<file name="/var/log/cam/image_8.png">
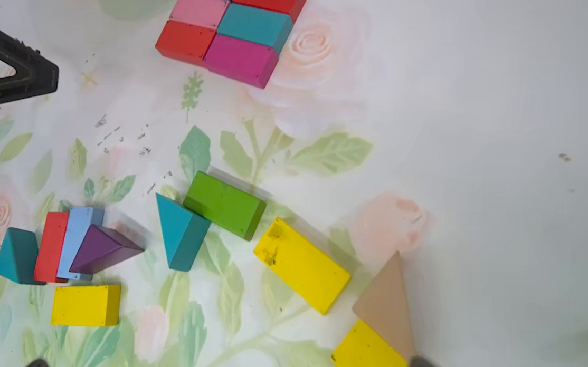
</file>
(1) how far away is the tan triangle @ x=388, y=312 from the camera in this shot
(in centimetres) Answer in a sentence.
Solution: Relative to the camera, the tan triangle @ x=388, y=312 sits at a depth of 20.7 centimetres.
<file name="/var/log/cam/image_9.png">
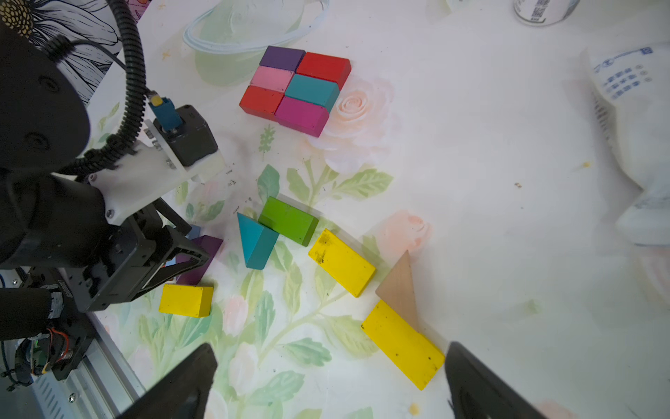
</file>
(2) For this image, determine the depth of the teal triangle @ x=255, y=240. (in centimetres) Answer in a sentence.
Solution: The camera is separated from the teal triangle @ x=255, y=240 by 23.1 centimetres.
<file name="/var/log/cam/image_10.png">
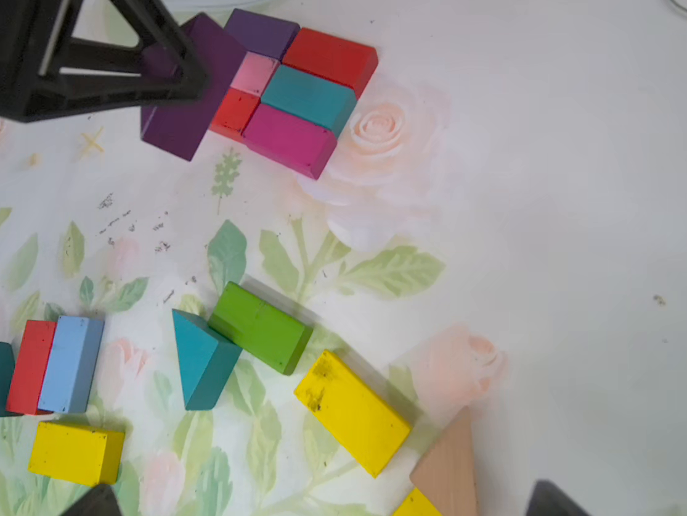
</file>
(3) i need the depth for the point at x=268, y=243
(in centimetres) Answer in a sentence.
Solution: From the lens, the point at x=268, y=243 is about 27.2 centimetres away.
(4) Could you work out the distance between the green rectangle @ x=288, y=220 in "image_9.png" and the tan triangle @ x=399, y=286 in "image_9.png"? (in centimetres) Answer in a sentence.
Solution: distance from the green rectangle @ x=288, y=220 in "image_9.png" to the tan triangle @ x=399, y=286 in "image_9.png" is roughly 12.3 centimetres
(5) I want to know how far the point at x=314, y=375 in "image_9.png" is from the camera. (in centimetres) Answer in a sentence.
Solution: The point at x=314, y=375 in "image_9.png" has a depth from the camera of 21.2 centimetres.
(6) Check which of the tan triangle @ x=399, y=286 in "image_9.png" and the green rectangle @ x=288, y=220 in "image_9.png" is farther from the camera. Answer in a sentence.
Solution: Between the tan triangle @ x=399, y=286 in "image_9.png" and the green rectangle @ x=288, y=220 in "image_9.png", the one lying at greater depth is the green rectangle.
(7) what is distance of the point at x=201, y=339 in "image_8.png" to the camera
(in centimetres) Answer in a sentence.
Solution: The point at x=201, y=339 in "image_8.png" is at a depth of 25.5 centimetres.
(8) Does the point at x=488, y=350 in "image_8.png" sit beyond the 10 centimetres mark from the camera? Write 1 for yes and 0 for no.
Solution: 1
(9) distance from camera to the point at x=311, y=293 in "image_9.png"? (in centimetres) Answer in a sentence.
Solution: The point at x=311, y=293 in "image_9.png" lies at roughly 23.0 centimetres from the camera.
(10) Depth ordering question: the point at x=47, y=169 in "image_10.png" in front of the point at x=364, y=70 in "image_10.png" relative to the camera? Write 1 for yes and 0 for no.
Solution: 0
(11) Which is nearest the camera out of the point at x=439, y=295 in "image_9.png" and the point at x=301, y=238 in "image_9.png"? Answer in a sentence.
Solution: For the point at x=439, y=295 in "image_9.png" versus the point at x=301, y=238 in "image_9.png", closer to the camera is the point at x=439, y=295 in "image_9.png".
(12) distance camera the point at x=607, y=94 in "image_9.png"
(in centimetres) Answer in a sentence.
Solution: Looking through the camera, the point at x=607, y=94 in "image_9.png" is about 16.8 centimetres away.
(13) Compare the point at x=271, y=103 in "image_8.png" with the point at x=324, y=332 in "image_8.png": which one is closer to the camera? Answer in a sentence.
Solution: Of the point at x=271, y=103 in "image_8.png" and the point at x=324, y=332 in "image_8.png", the shallower in depth is the point at x=324, y=332 in "image_8.png".
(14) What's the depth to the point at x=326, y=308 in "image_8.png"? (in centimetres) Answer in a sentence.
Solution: The point at x=326, y=308 in "image_8.png" lies at roughly 22.7 centimetres from the camera.
